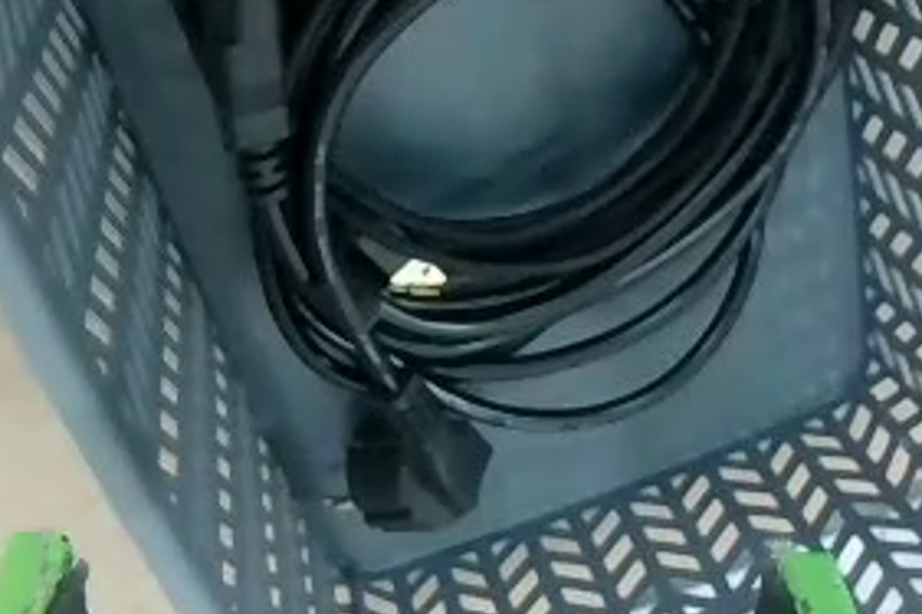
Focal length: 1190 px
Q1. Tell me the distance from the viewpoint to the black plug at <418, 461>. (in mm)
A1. Around 331 millimetres

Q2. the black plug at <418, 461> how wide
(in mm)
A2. Around 41 millimetres

